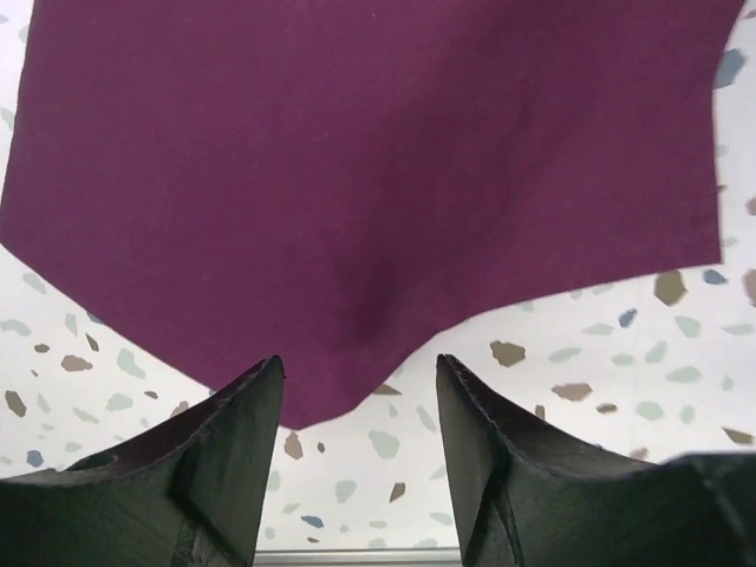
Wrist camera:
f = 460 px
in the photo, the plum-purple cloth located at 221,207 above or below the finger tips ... Above
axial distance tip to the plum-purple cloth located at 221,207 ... 7.6 centimeters
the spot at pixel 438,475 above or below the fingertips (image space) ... Below
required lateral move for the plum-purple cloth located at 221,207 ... Left
